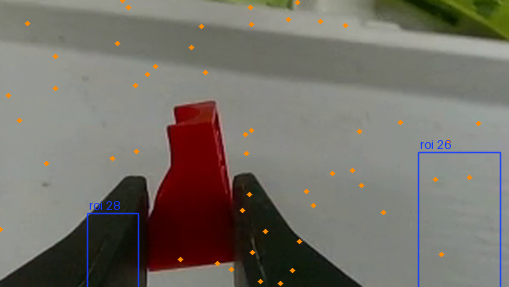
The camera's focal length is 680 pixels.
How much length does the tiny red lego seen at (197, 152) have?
around 3.4 centimeters
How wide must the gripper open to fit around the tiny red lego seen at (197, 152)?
around 1.5 centimeters
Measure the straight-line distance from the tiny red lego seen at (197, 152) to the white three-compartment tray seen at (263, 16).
around 6.8 centimeters
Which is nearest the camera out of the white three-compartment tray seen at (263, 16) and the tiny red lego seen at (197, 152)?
the tiny red lego
